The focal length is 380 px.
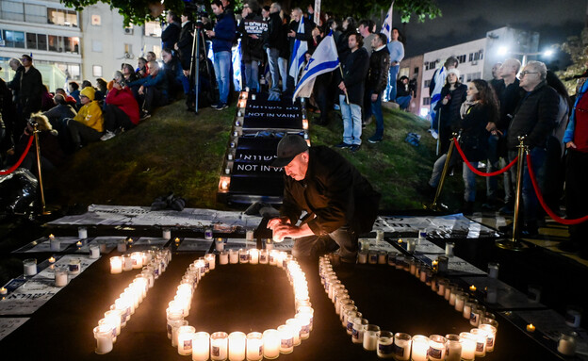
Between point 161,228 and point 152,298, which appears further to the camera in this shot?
point 161,228

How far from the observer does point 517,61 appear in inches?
251

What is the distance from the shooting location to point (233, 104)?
10.3 metres

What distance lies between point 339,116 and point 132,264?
23.4 feet

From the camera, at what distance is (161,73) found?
10367 millimetres

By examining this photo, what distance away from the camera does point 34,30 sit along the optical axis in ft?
109

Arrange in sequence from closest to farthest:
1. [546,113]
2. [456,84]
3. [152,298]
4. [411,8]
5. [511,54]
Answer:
[152,298] < [546,113] < [456,84] < [411,8] < [511,54]

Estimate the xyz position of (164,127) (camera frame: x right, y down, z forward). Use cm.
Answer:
(-311, -127, 920)

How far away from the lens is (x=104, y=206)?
6.69 m

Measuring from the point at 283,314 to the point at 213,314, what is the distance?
1.84 ft

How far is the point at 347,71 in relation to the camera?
8359 mm

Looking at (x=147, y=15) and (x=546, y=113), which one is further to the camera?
(x=147, y=15)

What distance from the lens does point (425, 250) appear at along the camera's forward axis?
192 inches

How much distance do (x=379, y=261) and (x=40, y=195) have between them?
5603mm

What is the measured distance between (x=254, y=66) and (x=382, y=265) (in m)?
7.51

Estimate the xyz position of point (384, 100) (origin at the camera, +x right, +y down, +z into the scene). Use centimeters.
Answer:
(297, -262, 1252)

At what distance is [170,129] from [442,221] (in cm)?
637

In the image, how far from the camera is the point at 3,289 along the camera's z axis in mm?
3223

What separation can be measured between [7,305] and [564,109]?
7325mm

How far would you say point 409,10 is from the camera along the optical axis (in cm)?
1569

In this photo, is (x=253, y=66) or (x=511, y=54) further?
(x=511, y=54)

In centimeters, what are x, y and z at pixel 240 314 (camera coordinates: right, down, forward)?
(-43, 108, 309)

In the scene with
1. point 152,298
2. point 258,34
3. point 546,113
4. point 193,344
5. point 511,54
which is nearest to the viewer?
point 193,344
